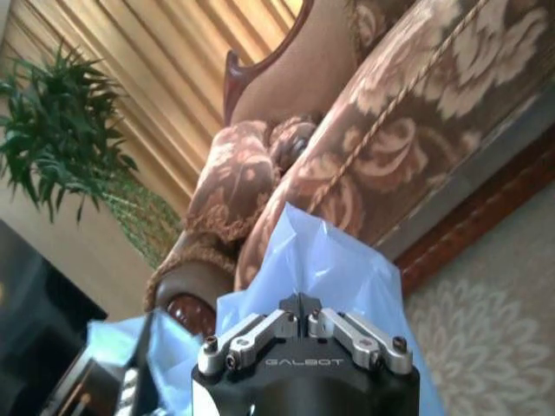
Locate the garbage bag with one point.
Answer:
(338,269)

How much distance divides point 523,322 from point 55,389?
2369 mm

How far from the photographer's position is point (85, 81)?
5.813 ft

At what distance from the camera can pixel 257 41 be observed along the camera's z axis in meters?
2.020

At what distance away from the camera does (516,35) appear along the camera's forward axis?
1.605ft

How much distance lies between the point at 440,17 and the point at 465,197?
31.9cm

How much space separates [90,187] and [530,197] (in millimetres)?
2051

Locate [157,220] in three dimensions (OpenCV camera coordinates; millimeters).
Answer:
(-791, 36, 1805)

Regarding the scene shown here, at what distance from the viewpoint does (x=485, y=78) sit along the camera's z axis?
0.516 metres

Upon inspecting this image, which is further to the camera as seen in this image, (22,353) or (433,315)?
(22,353)

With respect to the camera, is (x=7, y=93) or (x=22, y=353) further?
(x=22, y=353)

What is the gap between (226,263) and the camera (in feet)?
3.050

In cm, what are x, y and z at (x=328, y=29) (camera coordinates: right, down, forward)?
(22.4, -64.8, 131.4)

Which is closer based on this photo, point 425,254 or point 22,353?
point 425,254

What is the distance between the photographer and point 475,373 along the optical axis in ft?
2.071

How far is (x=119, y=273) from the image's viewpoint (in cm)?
235.2

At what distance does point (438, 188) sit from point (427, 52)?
209 mm

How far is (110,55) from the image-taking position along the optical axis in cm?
216.9
